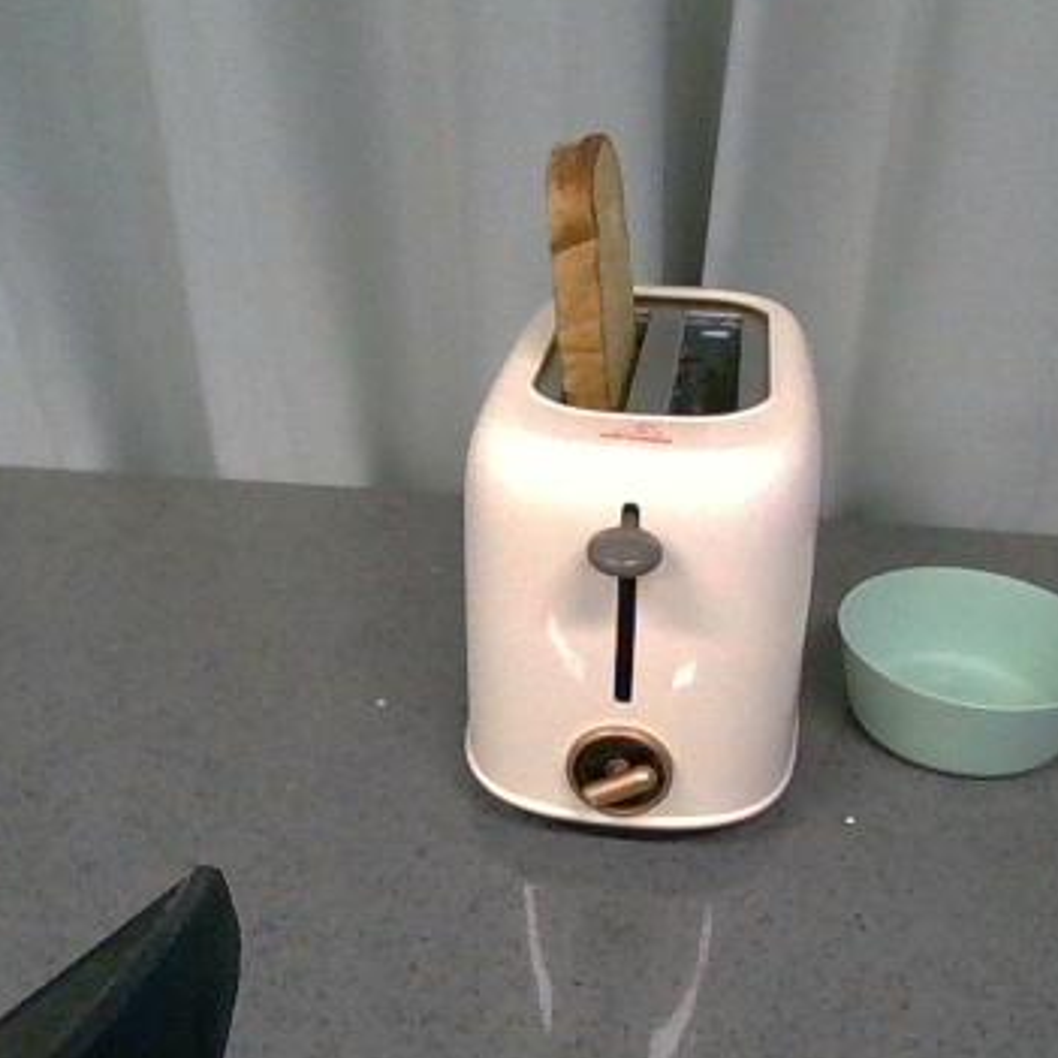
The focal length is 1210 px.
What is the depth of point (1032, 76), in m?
0.603
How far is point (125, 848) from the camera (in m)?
0.469
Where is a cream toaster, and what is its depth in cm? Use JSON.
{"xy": [643, 535], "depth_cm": 38.5}
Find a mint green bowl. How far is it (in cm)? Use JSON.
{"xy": [978, 670], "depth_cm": 58.5}
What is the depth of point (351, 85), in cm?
64.8
